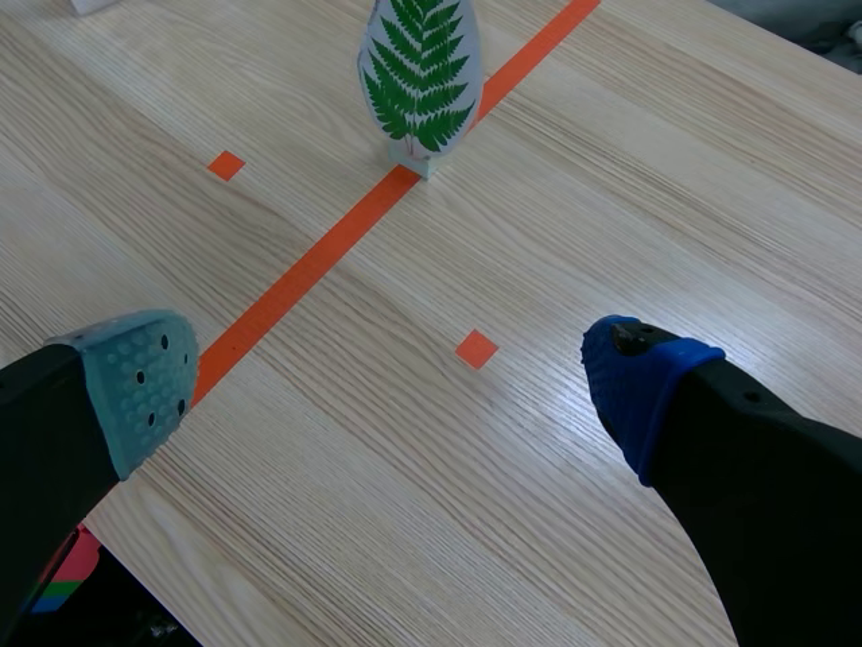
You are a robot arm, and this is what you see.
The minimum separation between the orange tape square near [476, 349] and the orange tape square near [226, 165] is 20 cm.
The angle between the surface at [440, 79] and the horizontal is 70 deg.
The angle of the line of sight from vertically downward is 23 deg.
